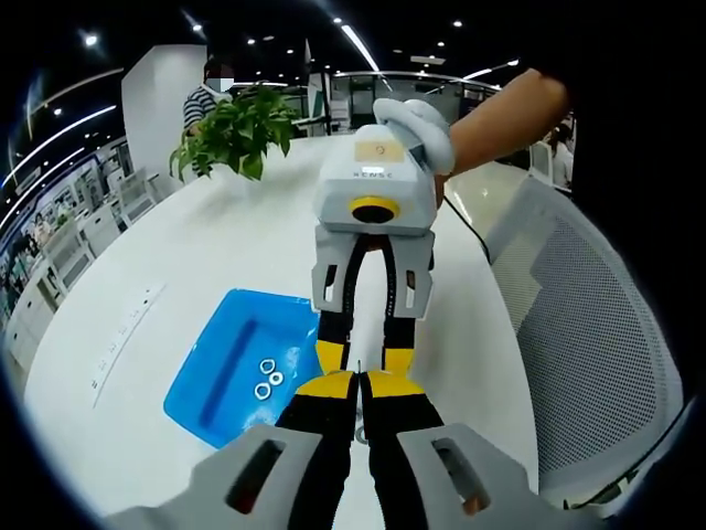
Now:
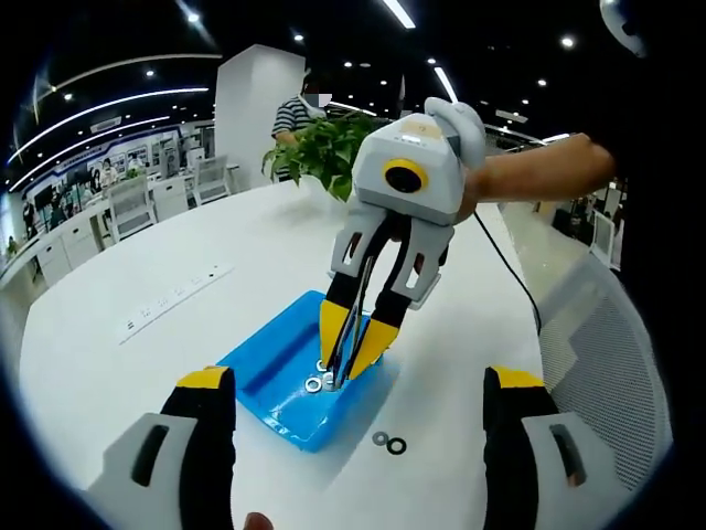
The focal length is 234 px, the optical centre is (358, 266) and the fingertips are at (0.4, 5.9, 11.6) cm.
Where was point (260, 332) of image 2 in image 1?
[194, 352]
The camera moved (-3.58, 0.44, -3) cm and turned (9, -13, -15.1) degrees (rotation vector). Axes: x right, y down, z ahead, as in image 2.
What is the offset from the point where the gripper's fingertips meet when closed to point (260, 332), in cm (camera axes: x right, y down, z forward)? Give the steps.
Match in image 1: (194, 352)
Lens distortion: too large to triangulate
Estimated depth ≈ 22.8 cm
Right of the camera ≈ -10.4 cm
Down from the camera ≈ 7.1 cm
Offset = (right, down, depth) − fingertips = (-10.4, 7.1, 22.8) − (0.4, 5.9, 11.6) = (-10.8, 1.2, 11.2) cm
Between the fingers? no
